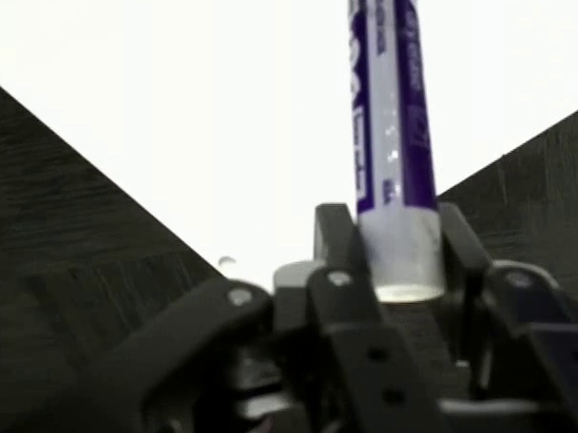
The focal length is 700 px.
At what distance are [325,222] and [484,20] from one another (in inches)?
7.76

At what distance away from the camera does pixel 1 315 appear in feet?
4.644

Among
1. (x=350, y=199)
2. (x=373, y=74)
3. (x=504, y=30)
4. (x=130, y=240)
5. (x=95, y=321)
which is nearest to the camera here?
(x=373, y=74)

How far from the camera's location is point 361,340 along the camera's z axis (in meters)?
0.103

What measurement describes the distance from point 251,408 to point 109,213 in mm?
1149

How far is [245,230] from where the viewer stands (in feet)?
1.305

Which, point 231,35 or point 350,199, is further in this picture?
point 350,199

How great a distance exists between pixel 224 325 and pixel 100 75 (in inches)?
10.38

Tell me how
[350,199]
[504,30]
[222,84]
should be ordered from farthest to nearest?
[350,199] → [222,84] → [504,30]

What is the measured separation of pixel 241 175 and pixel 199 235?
2.01 inches

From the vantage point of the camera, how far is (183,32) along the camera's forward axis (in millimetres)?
328

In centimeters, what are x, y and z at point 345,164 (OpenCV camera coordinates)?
(2.9, -2.7, 36.6)

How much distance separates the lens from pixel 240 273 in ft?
1.368

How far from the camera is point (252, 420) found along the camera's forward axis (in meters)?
0.123

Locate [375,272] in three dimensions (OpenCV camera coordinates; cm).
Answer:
(1.9, 1.2, 15.5)

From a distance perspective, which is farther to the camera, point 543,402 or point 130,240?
point 130,240

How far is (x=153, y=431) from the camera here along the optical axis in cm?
9.4

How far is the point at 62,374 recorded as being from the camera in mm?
1520

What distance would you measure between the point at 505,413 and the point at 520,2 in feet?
0.828

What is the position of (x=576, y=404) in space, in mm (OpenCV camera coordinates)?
(36, 24, 91)

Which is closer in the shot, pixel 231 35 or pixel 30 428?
pixel 30 428

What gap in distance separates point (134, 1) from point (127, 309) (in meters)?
1.120

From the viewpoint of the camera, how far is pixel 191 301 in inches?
4.70
